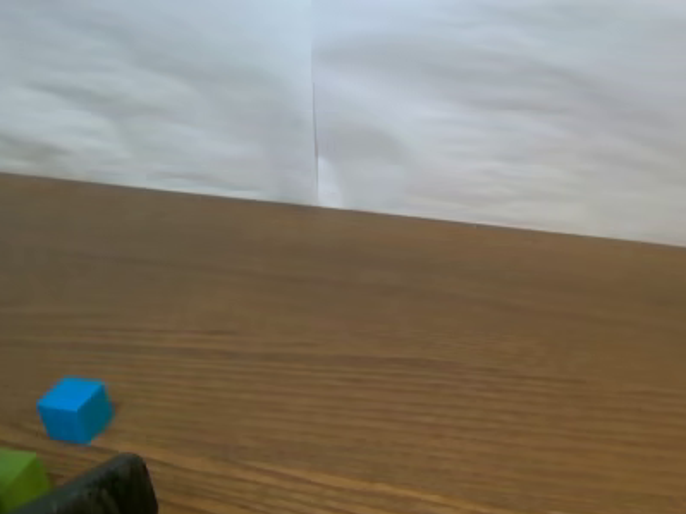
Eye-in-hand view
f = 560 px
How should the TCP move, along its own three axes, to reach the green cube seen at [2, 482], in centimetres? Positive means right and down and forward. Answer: [-20.5, 12.6, 12.3]
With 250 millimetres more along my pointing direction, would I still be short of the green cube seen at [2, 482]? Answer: No.
